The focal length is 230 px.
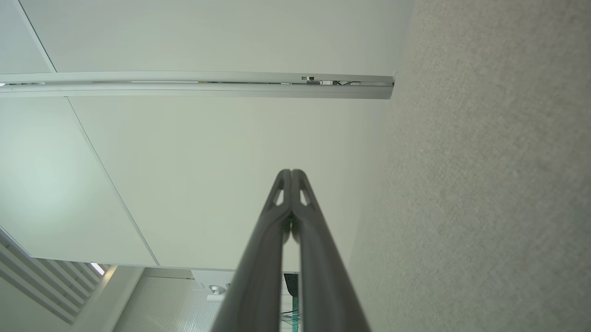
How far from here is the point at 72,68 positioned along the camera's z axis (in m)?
0.657

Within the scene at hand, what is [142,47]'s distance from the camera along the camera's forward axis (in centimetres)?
61.8

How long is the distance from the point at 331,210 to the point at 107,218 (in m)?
1.014

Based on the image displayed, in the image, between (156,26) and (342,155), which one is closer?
(156,26)

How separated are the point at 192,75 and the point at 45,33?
1.438 feet

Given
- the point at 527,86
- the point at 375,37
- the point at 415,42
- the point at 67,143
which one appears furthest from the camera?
the point at 67,143

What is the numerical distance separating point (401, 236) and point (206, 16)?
654 mm

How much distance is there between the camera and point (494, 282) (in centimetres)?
15.0

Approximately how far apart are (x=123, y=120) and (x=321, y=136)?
65.5 cm

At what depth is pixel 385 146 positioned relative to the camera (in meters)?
0.368

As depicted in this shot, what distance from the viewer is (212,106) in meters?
0.699

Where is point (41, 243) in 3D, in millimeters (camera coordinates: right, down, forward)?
(-1349, 438, 1134)

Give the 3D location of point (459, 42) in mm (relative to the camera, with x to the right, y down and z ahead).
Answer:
(146, -106, 191)

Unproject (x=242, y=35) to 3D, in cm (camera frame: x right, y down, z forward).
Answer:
(-13.3, -33.5, 58.9)

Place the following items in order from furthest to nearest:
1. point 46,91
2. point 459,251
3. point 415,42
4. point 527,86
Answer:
1. point 46,91
2. point 415,42
3. point 459,251
4. point 527,86

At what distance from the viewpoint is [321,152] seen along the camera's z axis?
767 millimetres

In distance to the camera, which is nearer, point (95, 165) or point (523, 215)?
point (523, 215)

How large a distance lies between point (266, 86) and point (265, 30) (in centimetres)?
14.3

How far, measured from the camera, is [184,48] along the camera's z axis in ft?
2.019

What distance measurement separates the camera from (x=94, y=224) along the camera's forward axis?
1041 mm

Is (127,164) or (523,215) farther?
(127,164)

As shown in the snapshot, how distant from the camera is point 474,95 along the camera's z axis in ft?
0.565

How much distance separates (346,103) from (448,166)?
499 mm
